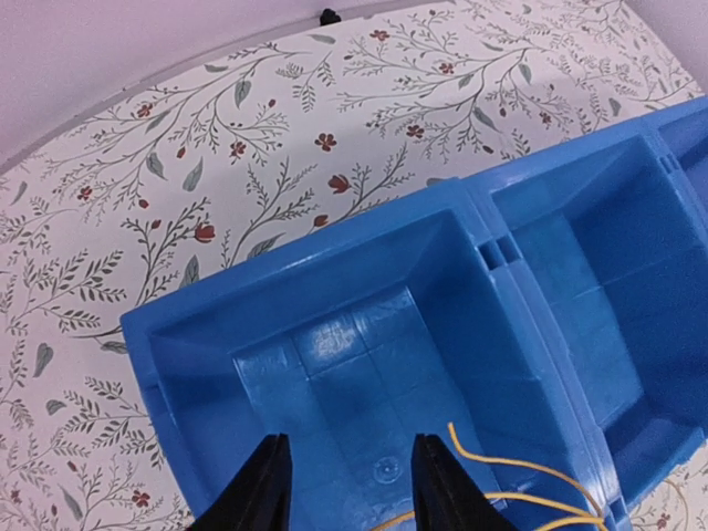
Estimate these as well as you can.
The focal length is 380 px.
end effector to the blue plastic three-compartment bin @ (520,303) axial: 2 in
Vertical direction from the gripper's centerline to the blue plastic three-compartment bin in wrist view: up
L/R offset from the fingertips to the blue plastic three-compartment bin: 3 in to the right
